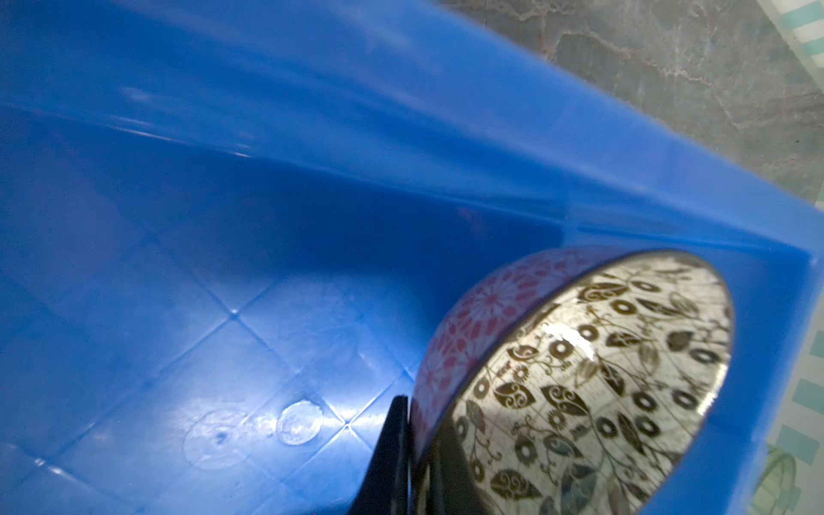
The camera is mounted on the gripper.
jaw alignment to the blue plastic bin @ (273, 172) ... 5.2 cm left, 6.3 cm up
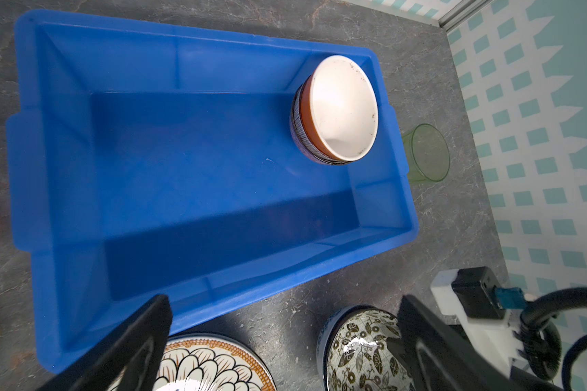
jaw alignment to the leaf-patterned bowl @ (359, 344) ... 8.9 cm right, 18.8 cm down
